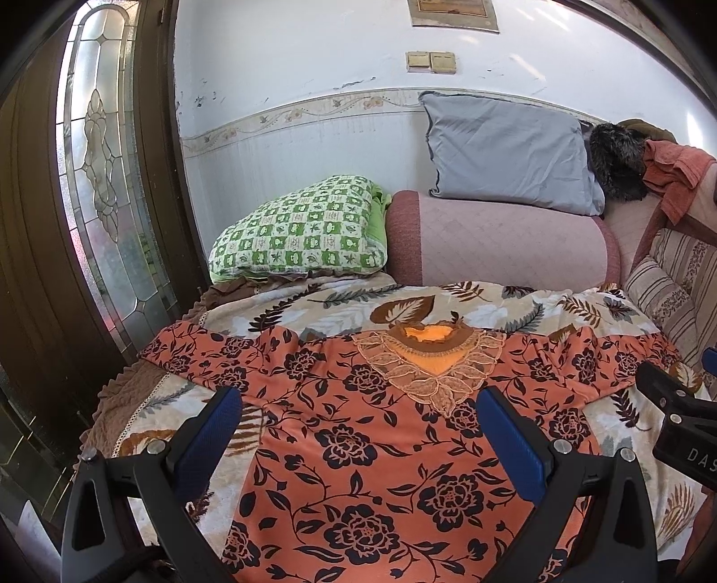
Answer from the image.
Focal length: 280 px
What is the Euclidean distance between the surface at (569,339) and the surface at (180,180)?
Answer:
Roughly 1376 mm.
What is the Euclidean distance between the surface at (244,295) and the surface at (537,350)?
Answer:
Roughly 646 mm.
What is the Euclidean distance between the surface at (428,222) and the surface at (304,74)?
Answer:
Roughly 740 mm.
